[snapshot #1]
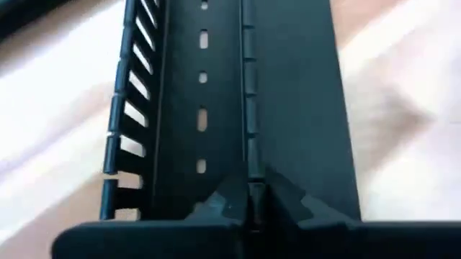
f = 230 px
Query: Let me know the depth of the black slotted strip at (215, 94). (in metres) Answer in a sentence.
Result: The distance between the lens and the black slotted strip at (215, 94) is 0.134 meters.
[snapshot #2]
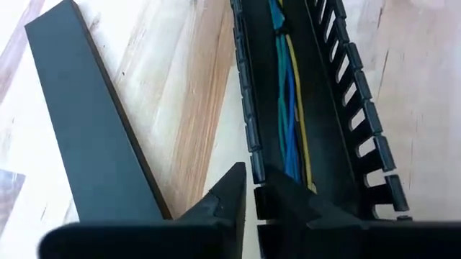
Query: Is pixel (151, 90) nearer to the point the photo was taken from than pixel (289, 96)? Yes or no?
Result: No
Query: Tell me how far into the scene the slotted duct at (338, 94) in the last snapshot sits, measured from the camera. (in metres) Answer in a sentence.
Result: Along the camera's viewing axis, the slotted duct at (338, 94) in the last snapshot is 0.131 meters out.
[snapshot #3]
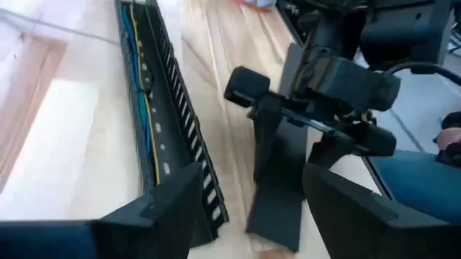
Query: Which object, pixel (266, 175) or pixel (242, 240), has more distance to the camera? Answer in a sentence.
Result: Looking at pixel (266, 175) and pixel (242, 240), the one further back is pixel (266, 175).
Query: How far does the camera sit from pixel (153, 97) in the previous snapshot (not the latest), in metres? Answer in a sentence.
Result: The picture puts pixel (153, 97) in the previous snapshot (not the latest) at a depth of 0.174 meters.
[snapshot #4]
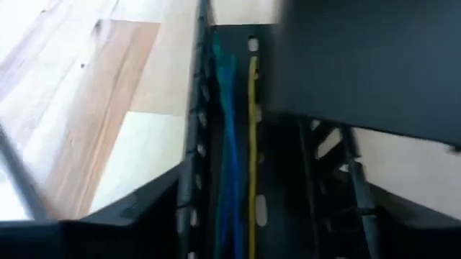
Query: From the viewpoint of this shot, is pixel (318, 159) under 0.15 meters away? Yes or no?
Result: Yes
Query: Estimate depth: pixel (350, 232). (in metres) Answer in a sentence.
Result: Relative to the camera, pixel (350, 232) sits at a depth of 0.078 meters.
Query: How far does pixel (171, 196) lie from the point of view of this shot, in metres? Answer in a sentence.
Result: From the lens, pixel (171, 196) is about 0.077 meters away.
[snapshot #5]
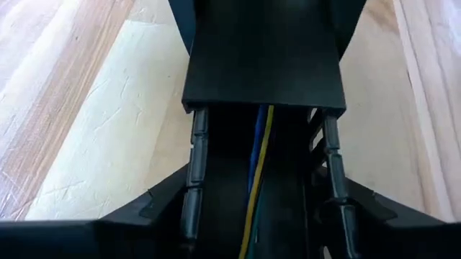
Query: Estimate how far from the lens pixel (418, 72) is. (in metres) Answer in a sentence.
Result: From the viewpoint of this photo, pixel (418, 72) is 0.143 meters away.
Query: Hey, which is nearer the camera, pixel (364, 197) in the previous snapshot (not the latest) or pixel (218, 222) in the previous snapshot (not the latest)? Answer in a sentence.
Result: Of pixel (364, 197) in the previous snapshot (not the latest) and pixel (218, 222) in the previous snapshot (not the latest), the lower depth value goes to pixel (364, 197) in the previous snapshot (not the latest).
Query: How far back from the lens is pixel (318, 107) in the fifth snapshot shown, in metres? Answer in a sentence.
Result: Judging by eye, pixel (318, 107) in the fifth snapshot shown is 0.076 meters from the camera.
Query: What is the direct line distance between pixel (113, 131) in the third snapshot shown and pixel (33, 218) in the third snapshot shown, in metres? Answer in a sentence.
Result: The direct distance between pixel (113, 131) in the third snapshot shown and pixel (33, 218) in the third snapshot shown works out to 0.094 meters.
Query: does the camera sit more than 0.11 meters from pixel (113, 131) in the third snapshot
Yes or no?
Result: Yes
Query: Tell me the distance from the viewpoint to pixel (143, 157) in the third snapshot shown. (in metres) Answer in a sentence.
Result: The distance between the lens and pixel (143, 157) in the third snapshot shown is 0.221 meters.
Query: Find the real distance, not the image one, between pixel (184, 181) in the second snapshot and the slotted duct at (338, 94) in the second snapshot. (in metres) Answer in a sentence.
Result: Pixel (184, 181) in the second snapshot and the slotted duct at (338, 94) in the second snapshot are 0.107 meters apart.
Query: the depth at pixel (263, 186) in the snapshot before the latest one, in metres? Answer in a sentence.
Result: Judging by eye, pixel (263, 186) in the snapshot before the latest one is 0.115 meters from the camera.
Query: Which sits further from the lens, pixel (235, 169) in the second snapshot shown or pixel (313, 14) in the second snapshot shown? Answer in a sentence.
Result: Measured from the camera, the farther of pixel (313, 14) in the second snapshot shown and pixel (235, 169) in the second snapshot shown is pixel (313, 14) in the second snapshot shown.
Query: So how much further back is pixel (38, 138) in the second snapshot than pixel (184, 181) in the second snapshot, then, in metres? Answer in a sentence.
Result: Measured from the camera, pixel (38, 138) in the second snapshot sits behind pixel (184, 181) in the second snapshot by 0.035 meters.
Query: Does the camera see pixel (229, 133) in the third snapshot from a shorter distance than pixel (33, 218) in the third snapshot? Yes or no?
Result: No
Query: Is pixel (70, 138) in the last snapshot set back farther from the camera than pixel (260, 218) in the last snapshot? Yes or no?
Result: Yes
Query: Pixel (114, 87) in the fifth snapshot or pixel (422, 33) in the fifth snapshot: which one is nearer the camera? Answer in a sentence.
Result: In the comparison between pixel (114, 87) in the fifth snapshot and pixel (422, 33) in the fifth snapshot, the closer to the camera is pixel (114, 87) in the fifth snapshot.
